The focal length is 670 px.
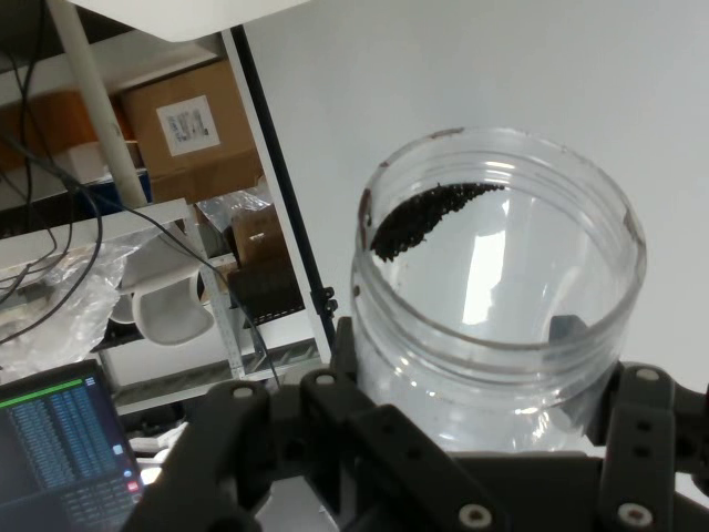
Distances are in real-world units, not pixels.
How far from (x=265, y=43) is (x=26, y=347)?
115.6cm

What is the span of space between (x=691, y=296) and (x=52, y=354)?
150.4 centimetres

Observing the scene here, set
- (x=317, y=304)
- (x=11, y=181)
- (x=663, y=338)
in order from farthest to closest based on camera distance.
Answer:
(x=11, y=181) > (x=663, y=338) > (x=317, y=304)

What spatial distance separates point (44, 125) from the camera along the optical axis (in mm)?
1158

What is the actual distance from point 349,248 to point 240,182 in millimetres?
299

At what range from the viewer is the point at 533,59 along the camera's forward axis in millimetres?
954

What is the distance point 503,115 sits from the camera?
3.228ft

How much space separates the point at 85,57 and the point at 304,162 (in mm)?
386

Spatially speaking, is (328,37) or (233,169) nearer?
(328,37)

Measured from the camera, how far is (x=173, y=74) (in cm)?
127.3

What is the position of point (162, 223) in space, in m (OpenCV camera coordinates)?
(-0.303, -0.065, 1.054)

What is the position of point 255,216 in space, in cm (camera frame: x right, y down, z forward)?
(-26.9, -12.9, 179.4)

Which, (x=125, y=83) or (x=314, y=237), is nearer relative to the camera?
(x=314, y=237)

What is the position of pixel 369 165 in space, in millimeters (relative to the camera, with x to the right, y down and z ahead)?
(22, -157, 1054)

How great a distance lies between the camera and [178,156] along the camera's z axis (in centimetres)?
128.8

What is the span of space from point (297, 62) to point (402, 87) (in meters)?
0.168

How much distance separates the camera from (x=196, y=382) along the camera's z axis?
2.351 m

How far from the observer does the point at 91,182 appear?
124.6 cm

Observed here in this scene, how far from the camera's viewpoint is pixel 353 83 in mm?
1030

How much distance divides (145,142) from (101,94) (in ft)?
0.712

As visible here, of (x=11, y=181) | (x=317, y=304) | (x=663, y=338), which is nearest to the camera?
(x=317, y=304)

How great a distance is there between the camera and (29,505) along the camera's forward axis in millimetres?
950

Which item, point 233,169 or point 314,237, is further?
point 233,169
